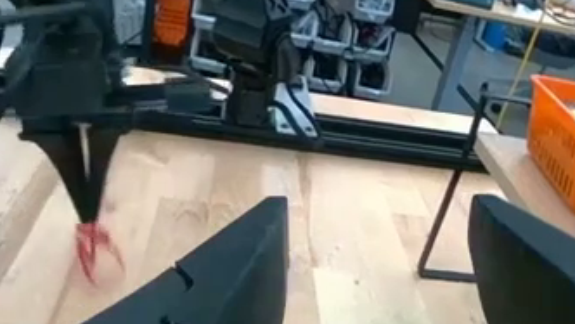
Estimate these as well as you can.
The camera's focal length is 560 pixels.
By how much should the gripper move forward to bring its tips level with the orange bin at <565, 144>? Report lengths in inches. 9.5in.
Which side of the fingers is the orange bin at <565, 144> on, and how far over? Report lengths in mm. About 146mm to the right.
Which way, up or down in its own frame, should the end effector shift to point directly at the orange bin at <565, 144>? Go down.
